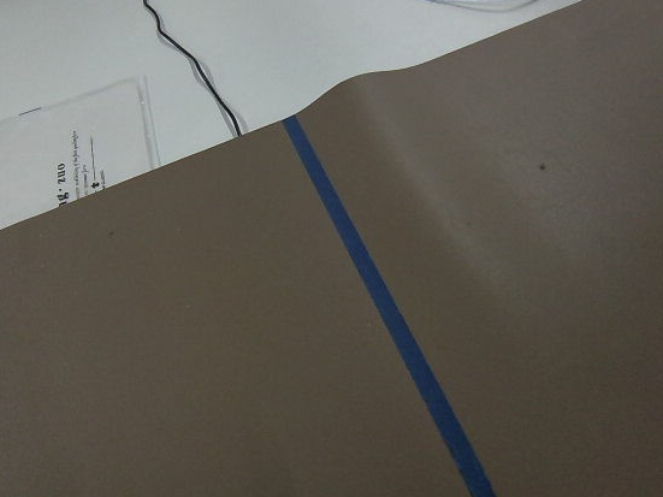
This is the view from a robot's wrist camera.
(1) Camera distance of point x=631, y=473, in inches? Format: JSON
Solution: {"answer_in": 9.5}
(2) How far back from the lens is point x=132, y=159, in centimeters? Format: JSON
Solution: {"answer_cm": 52.8}
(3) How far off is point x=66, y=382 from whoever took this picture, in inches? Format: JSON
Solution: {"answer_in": 11.8}
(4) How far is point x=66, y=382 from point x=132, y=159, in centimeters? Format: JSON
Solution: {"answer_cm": 28.0}
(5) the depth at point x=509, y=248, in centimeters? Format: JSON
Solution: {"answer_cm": 30.7}
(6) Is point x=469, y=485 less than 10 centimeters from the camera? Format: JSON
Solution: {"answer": false}
